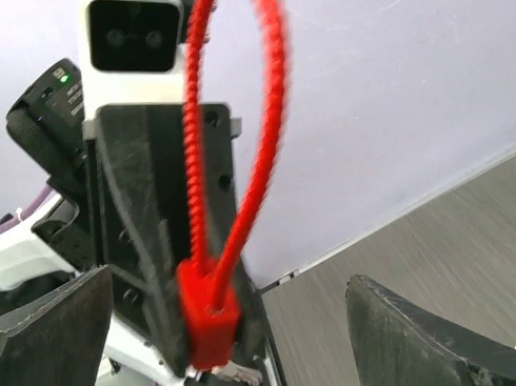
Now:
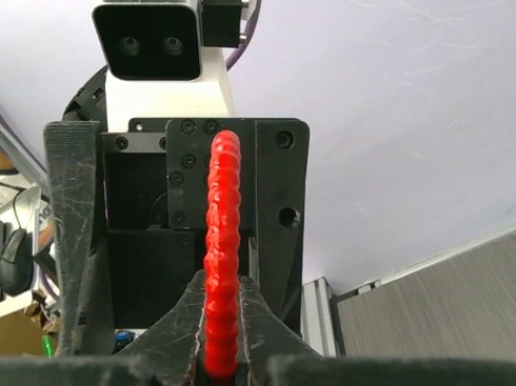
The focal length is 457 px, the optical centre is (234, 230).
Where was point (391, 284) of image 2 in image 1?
[308, 271]
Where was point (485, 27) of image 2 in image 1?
[367, 35]
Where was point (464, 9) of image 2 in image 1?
[349, 19]
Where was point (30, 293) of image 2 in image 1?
out of view
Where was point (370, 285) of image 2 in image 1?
[289, 275]
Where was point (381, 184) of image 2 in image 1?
[291, 180]
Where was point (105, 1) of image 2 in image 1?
moved
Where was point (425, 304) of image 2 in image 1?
[340, 285]
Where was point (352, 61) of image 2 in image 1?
[255, 67]
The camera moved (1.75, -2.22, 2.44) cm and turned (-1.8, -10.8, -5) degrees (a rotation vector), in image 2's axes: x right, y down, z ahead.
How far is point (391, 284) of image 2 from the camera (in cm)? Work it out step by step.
Match in image 1: (308, 271)
Lens distortion: small
Without the rotation = (308, 271) rotated by (1.8, 10.8, 5) degrees = (396, 269)
Disparity in y = 269 - 284 = -15 px
Pixels from centre = 269 - 230 = 39 px
Depth = (focal length * move down - pixels from centre * move ahead) / disparity = (457 * (-2.22) - 39 * 2.44) / (-15) = (-1014.54 - 95.16) / (-15) = -1109.7 / (-15) = 74.0 cm
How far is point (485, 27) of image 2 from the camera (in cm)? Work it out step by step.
Match in image 1: (367, 35)
Lens distortion: small
Without the rotation = (367, 35) rotated by (1.8, 10.8, 5) degrees = (489, 18)
Disparity in y = 18 - 27 = -9 px, too small to triangulate
Depth: about 59.0 cm
